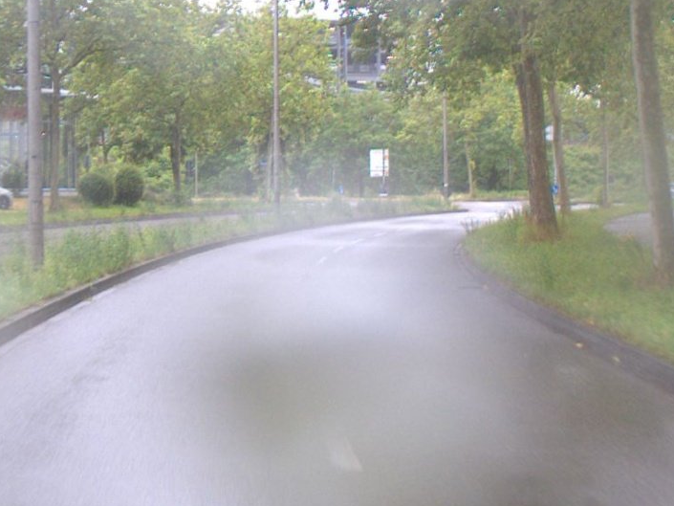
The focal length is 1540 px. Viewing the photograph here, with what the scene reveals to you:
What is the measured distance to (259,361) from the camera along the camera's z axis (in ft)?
45.4

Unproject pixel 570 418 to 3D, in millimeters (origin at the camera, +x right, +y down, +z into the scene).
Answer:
(1605, 1090, 11013)

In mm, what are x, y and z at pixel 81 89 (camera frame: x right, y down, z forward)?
(-11944, -7314, 71415)

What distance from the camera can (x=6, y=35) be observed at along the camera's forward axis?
5499cm

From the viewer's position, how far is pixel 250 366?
13555 mm

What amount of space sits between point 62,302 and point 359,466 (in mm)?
10517

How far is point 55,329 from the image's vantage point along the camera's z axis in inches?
648

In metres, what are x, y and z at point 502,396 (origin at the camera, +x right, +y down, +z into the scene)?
(1.24, 1.03, 11.92)

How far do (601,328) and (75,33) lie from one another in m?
43.5

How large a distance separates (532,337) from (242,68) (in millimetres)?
54461

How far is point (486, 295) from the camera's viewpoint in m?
23.5

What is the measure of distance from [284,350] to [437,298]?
7641 mm

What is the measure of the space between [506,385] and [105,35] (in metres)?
43.2

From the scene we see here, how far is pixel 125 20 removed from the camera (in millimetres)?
54481

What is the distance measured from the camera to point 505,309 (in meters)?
20.5

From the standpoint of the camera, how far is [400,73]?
66.7 meters

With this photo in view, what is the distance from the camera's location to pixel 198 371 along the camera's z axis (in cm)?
1307

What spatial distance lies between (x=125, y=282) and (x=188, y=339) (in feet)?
29.2
